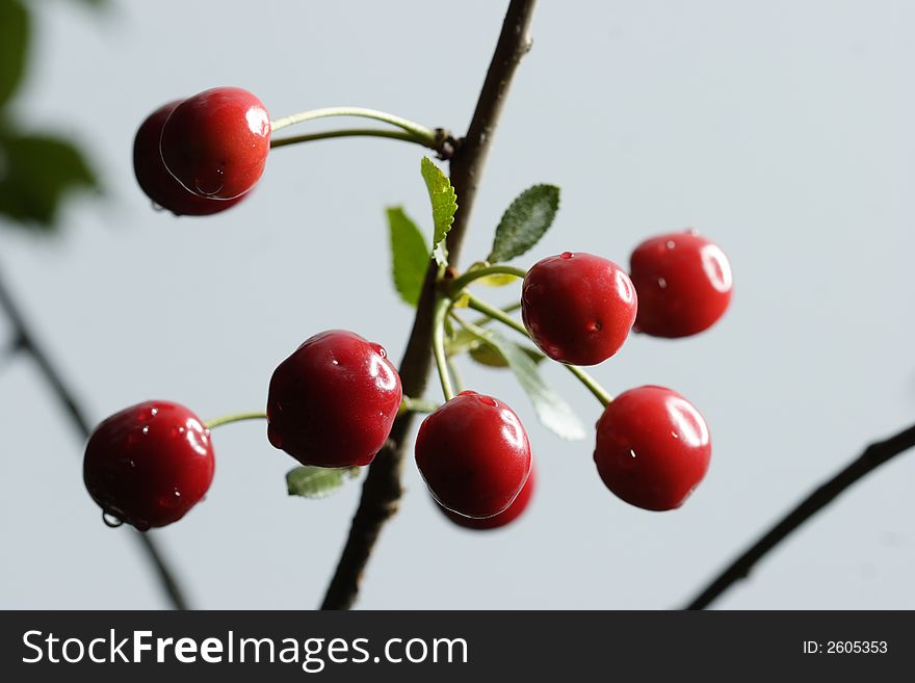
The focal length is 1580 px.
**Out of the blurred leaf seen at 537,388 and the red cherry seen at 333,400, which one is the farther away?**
The blurred leaf is more distant.

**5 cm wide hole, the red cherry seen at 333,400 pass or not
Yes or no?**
Yes

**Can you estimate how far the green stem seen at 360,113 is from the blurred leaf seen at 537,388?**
roughly 5.7 cm

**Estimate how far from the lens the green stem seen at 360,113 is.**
About 25.1 cm.

